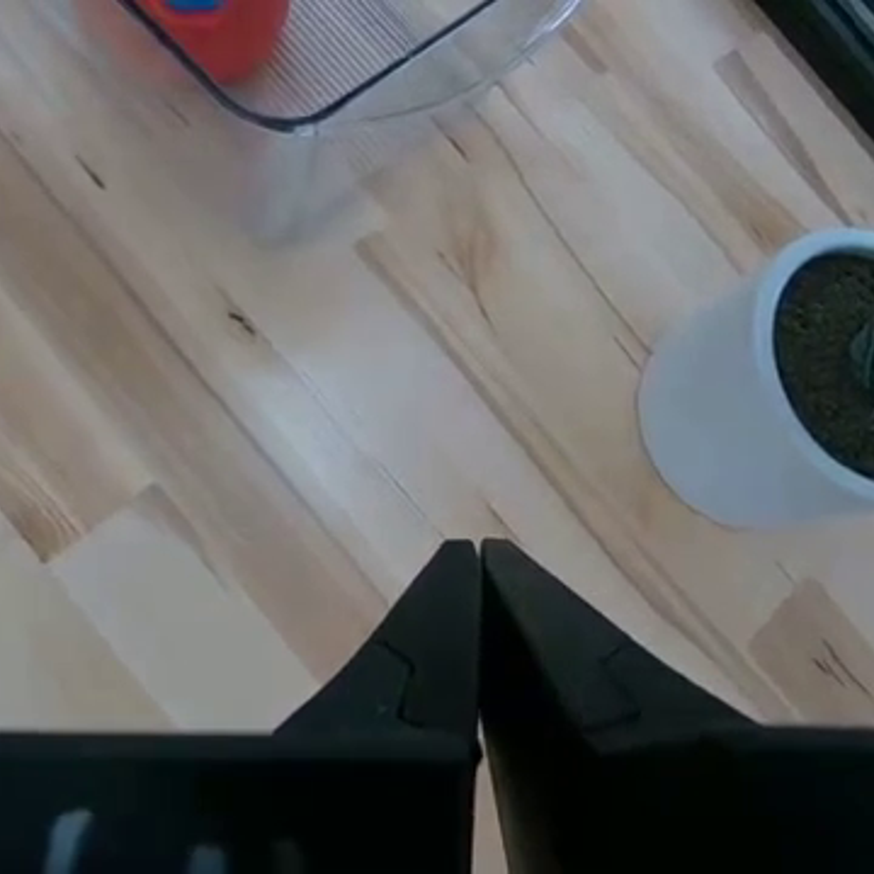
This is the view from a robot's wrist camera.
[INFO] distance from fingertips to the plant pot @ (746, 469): 19 cm.
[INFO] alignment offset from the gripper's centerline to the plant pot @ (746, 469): Right by 11 cm / down by 5 cm.
